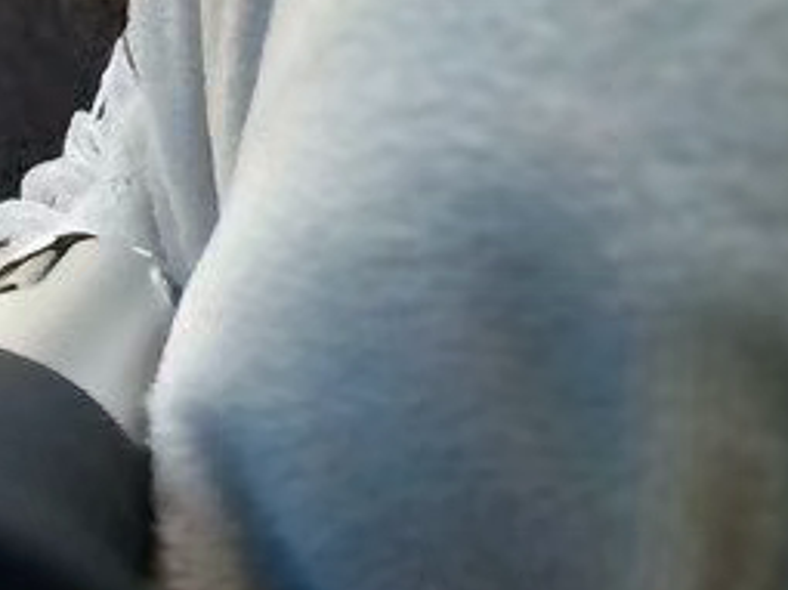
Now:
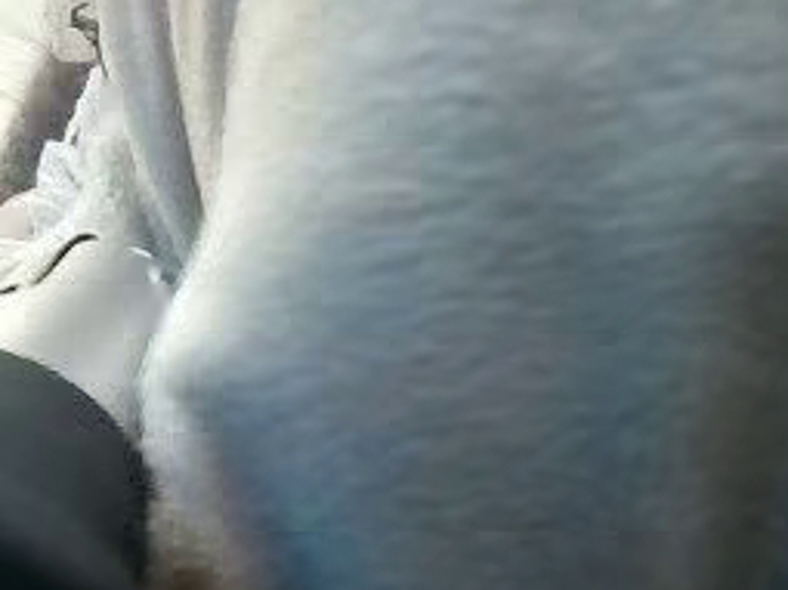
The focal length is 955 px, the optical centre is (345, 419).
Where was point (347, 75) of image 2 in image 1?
moved
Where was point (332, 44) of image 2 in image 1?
moved
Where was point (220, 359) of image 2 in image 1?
moved
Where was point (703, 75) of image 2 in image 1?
moved
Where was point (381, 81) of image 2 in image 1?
moved
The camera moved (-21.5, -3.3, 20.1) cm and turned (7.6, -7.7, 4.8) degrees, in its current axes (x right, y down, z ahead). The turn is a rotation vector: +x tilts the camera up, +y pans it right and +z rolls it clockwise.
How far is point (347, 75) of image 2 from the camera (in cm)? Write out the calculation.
In image 1: it moved, so can't triangulate
Estimated depth ≈ 6.7 cm
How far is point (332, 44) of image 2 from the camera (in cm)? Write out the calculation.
In image 1: it moved, so can't triangulate
Estimated depth ≈ 6.8 cm
